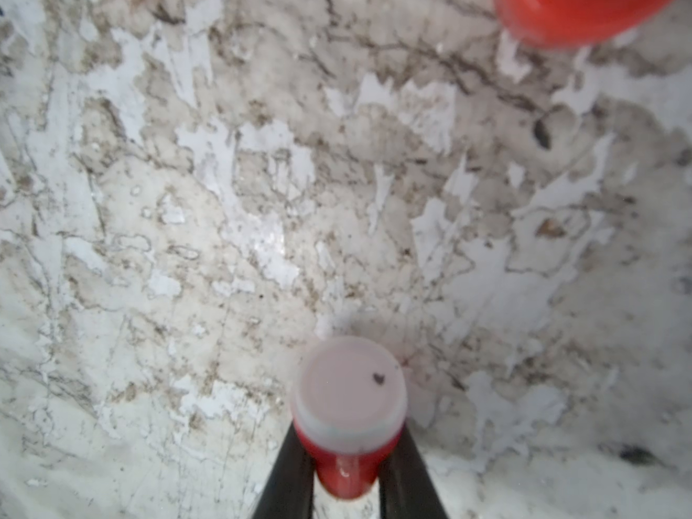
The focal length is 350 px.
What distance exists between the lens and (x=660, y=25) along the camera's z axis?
0.060 metres

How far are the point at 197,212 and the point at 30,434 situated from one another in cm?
12.8

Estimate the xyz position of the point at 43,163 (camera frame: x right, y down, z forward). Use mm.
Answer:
(-86, -25, 96)

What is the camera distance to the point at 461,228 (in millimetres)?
79

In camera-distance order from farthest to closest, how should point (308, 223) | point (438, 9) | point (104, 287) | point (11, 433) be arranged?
1. point (11, 433)
2. point (104, 287)
3. point (308, 223)
4. point (438, 9)

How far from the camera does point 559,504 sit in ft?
0.331

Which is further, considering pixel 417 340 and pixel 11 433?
pixel 11 433

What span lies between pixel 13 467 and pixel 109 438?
0.064 meters

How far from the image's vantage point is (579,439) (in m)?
0.093

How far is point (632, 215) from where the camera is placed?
2.84 inches

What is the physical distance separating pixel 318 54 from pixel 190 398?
104 mm

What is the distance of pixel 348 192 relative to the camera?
0.267 feet

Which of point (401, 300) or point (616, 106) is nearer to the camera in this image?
point (616, 106)

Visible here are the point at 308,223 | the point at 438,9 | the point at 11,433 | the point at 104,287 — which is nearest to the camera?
the point at 438,9

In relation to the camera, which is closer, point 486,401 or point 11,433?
point 486,401

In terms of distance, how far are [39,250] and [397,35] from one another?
12.0 centimetres

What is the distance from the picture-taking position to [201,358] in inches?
4.30

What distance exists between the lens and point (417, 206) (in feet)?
0.261

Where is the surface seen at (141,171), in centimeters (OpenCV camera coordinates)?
(-5.4, -2.2, 9.1)

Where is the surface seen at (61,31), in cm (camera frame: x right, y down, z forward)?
(-7.0, -5.2, 8.1)

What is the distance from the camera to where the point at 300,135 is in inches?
3.11

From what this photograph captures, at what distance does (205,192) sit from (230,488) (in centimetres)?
9.9

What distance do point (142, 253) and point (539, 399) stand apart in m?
0.112
